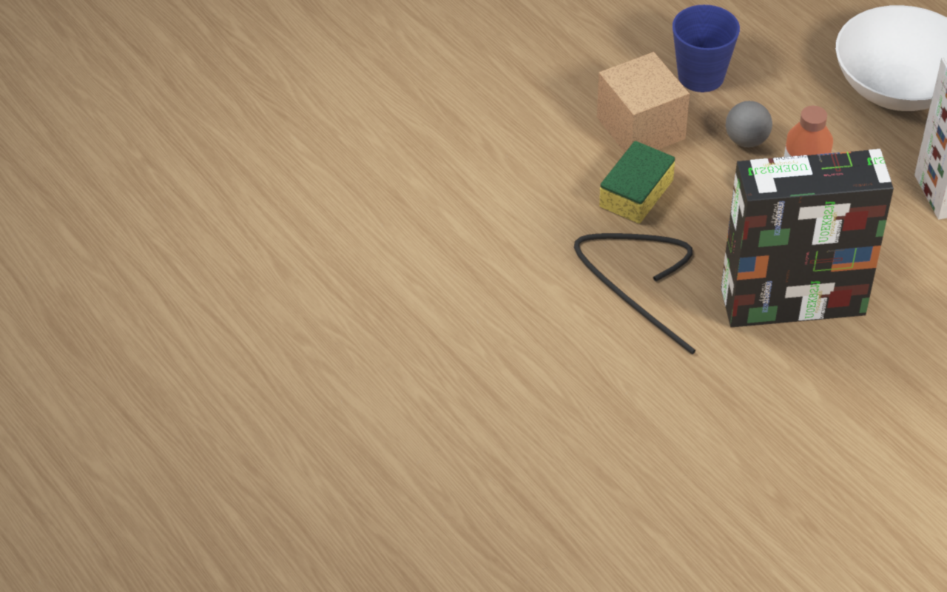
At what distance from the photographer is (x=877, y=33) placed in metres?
2.423

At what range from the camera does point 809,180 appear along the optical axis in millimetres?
2006

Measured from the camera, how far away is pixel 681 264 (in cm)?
220.5

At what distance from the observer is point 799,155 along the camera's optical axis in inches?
86.72

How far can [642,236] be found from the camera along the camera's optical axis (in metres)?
2.234

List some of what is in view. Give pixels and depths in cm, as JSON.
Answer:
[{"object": "box", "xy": [642, 103], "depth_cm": 227.6}, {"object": "bowl", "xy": [894, 55], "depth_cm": 242.7}]

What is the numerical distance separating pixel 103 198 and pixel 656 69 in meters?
0.691

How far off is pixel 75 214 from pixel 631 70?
0.694 metres

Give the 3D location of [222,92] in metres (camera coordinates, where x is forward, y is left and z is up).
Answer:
(2.414, 0.320, 0.259)

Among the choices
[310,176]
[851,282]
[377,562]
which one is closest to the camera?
[377,562]

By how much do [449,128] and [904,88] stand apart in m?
0.576

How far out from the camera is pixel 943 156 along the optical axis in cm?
219.9

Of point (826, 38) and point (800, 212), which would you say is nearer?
point (800, 212)

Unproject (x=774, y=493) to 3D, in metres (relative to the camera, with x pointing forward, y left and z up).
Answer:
(2.002, -0.318, -0.208)

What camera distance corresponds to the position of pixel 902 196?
7.469ft

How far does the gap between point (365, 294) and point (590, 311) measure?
259 millimetres

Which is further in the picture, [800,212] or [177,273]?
[177,273]

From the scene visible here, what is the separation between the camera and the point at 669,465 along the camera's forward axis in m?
2.028
